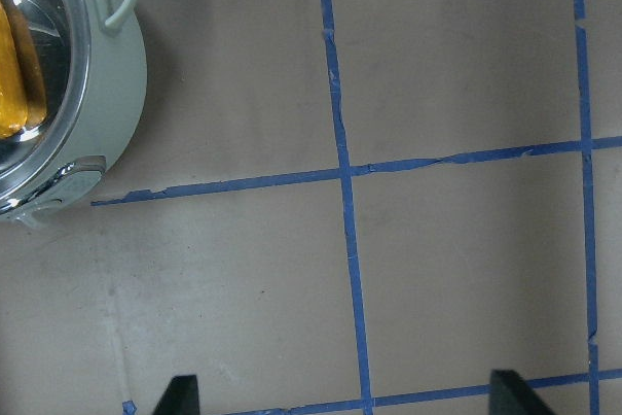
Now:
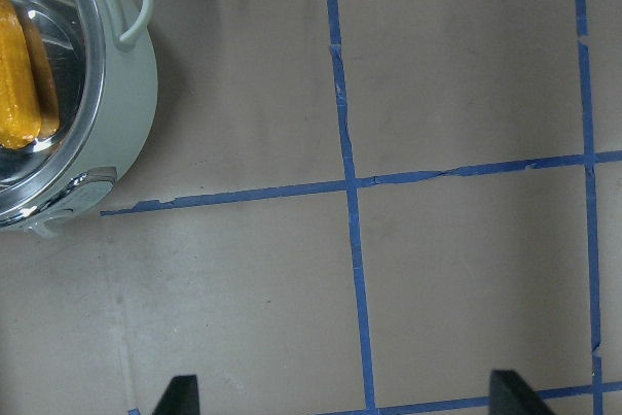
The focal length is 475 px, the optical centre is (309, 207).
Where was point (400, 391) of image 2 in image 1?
[396, 381]
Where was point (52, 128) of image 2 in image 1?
[40, 116]
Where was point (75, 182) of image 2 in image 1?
[62, 172]
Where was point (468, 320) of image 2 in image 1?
[464, 309]
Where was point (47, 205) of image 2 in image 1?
[35, 195]
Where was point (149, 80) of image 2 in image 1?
[138, 67]
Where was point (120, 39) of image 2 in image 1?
[106, 23]
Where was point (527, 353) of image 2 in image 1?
[524, 342]
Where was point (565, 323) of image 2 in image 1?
[562, 311]
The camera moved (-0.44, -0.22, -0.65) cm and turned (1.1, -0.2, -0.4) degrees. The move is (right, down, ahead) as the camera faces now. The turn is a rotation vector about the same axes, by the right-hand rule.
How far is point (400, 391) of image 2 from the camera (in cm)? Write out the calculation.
Match in image 1: (396, 381)
Lens distortion: small
With the camera's turn undone = (396, 381) rotated by (-1.1, 0.2, 0.4) degrees = (397, 392)
Shift in x = 397 - 400 = -3 px, too small to triangulate
Depth by eye: about 49.1 cm
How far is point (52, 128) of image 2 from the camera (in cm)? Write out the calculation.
Match in image 1: (40, 116)
Lens distortion: small
With the camera's turn undone = (40, 116) rotated by (-1.1, 0.2, 0.4) degrees = (44, 124)
Shift in x = 44 - 52 = -8 px, too small to triangulate
Depth by eye: about 41.3 cm
